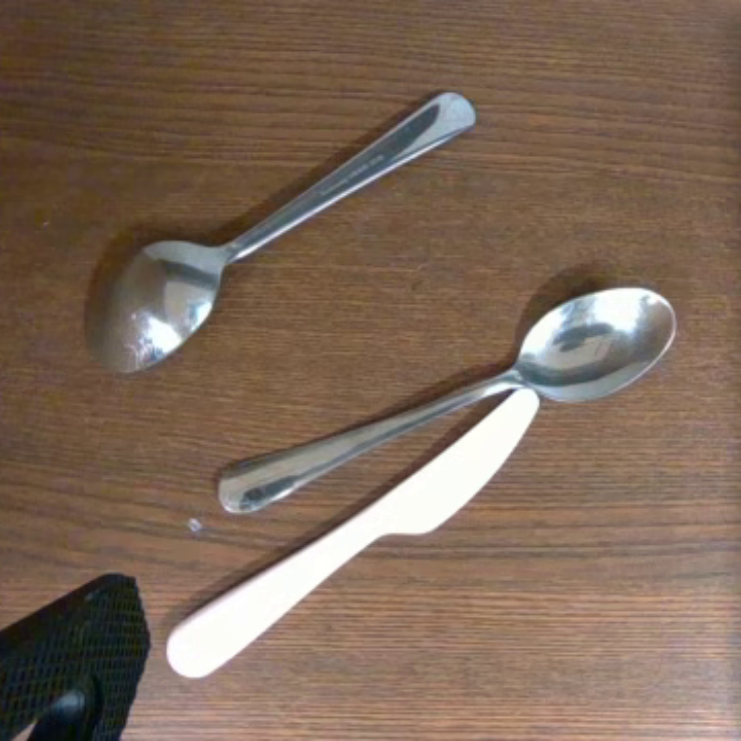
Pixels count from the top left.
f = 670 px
| TCP lateral offset to the pale plastic knife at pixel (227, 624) | 94 mm left |
| the spoon at pixel (602, 336) left-right offset from the gripper axis | 57 mm right |
| wrist cam up-down from the gripper axis to the pale plastic knife | 133 mm down |
